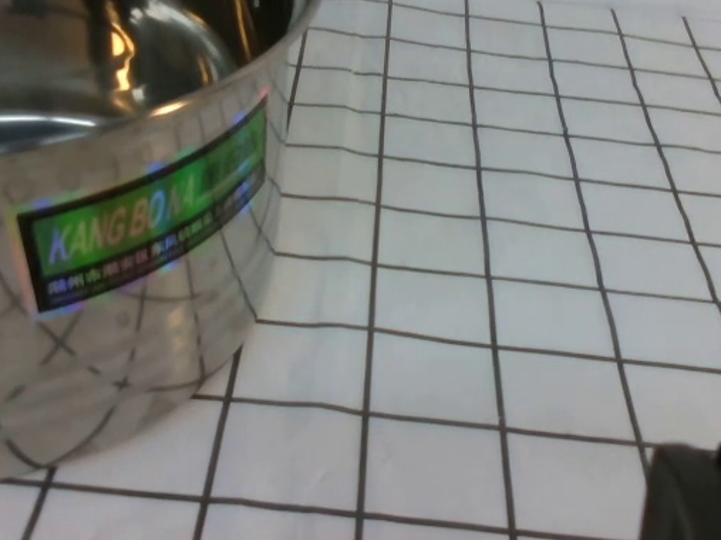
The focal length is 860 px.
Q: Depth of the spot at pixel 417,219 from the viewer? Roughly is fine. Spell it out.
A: Forty-two centimetres.
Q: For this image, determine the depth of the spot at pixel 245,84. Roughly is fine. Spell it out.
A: Twenty-four centimetres.
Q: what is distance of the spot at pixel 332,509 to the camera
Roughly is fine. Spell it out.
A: Twenty-nine centimetres.
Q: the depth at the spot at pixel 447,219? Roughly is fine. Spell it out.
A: Forty-two centimetres.
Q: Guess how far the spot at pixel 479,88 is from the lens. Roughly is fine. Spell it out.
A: Fifty-two centimetres.
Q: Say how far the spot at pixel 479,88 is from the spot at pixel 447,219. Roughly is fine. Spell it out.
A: Thirteen centimetres.
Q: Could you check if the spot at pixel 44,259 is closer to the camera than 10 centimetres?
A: No.
